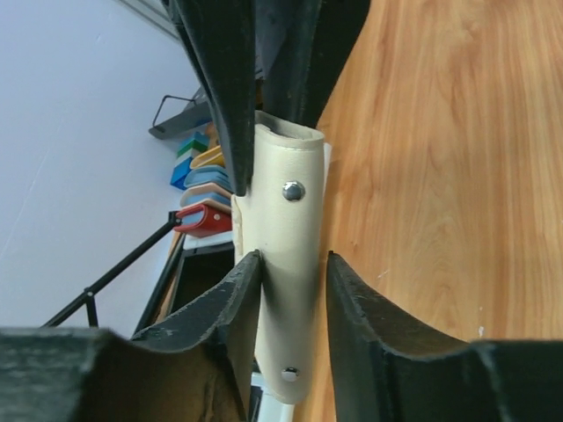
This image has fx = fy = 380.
[request] Find which of point column 12, row 25 and point column 523, row 287 lies farther from the camera. Format: JSON
[reply] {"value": "point column 12, row 25"}
[request] Who's closer to the camera, point column 474, row 81 or point column 284, row 36? Format: JSON
[reply] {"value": "point column 284, row 36"}
[request] hey which is further back, point column 508, row 306 or point column 457, row 37
Format: JSON
[reply] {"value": "point column 457, row 37"}
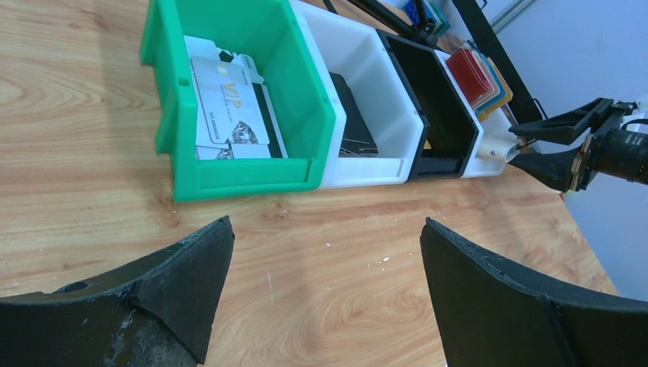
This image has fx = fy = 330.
[request] Find which of point column 441, row 42 and point column 211, row 79 lies farther from the camera. Format: JSON
[reply] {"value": "point column 441, row 42"}
[request] Who's closer to the camera, point column 108, row 264 or point column 557, row 297? Format: JSON
[reply] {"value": "point column 557, row 297"}
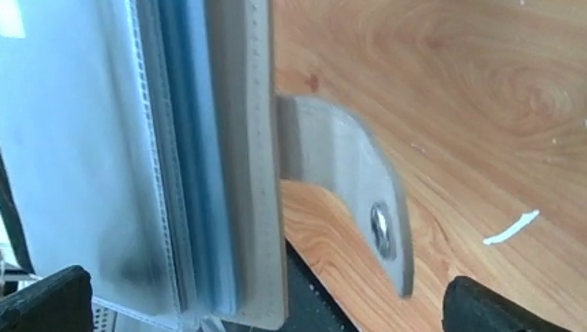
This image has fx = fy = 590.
[request] Find which of point column 172, row 56 and point column 21, row 230 lies farther from the camera. Format: JSON
[reply] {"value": "point column 21, row 230"}
[request] Who's closer to the camera, point column 505, row 71 or point column 40, row 253? Format: JSON
[reply] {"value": "point column 40, row 253"}
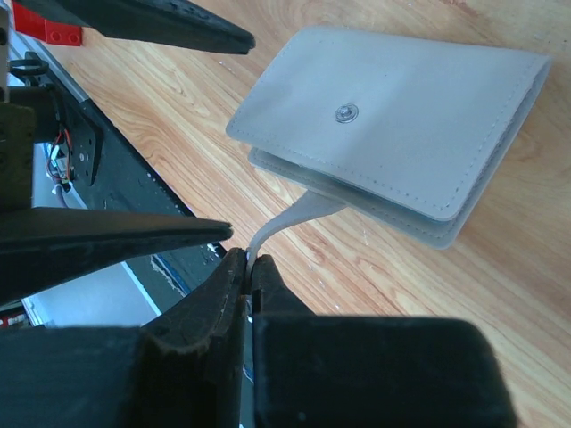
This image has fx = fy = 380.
[request] Who's closer to the camera, point column 401, row 101 or point column 487, row 201? Format: JSON
[reply] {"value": "point column 401, row 101"}
